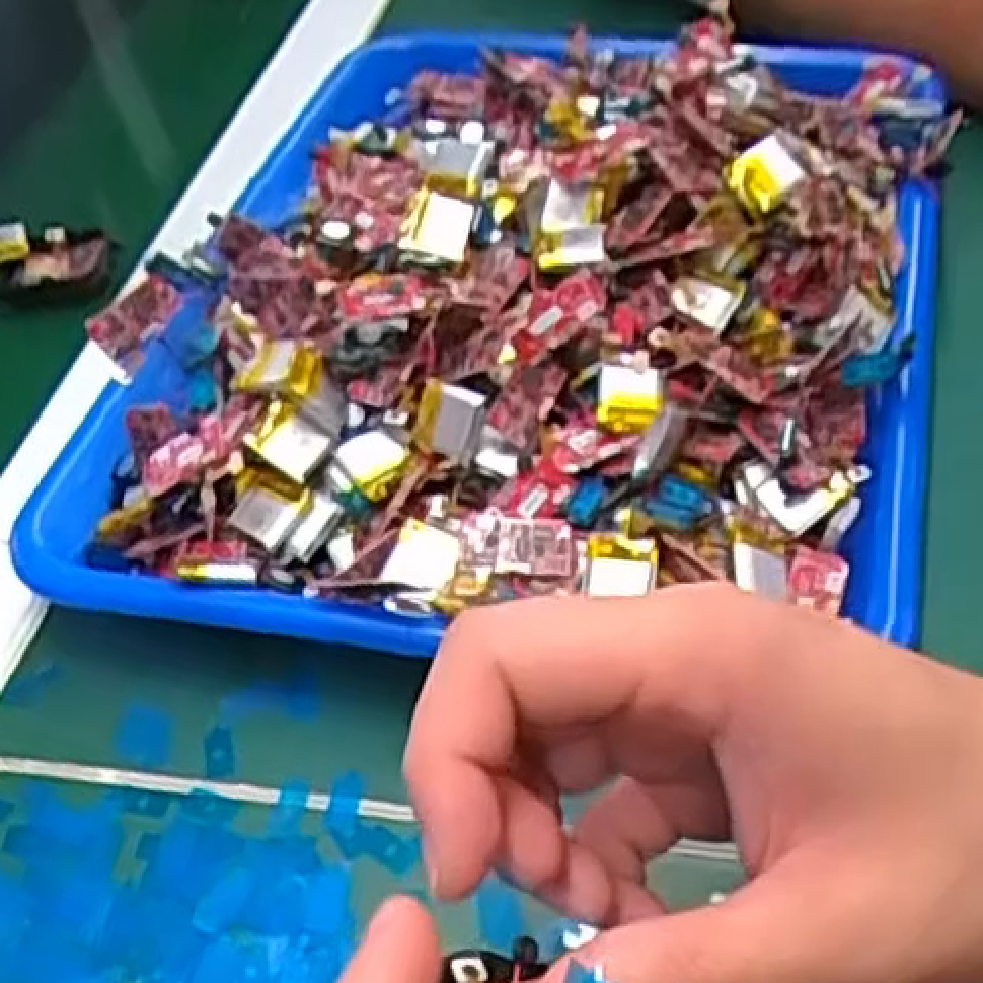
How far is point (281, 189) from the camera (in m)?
0.402
